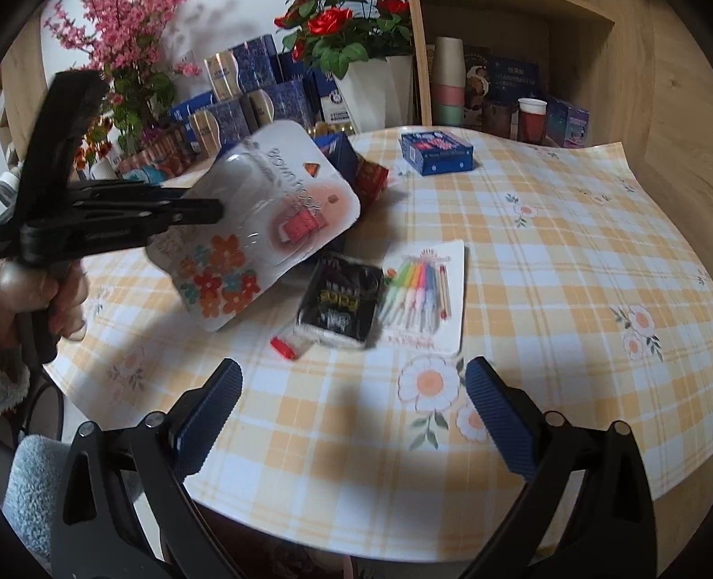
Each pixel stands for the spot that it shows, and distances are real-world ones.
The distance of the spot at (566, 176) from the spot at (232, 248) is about 472 millimetres.
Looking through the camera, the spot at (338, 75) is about 360 millimetres away.
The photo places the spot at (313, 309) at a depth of 183 millimetres.
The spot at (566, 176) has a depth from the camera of 325 millimetres.
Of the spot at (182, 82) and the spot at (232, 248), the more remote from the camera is the spot at (182, 82).
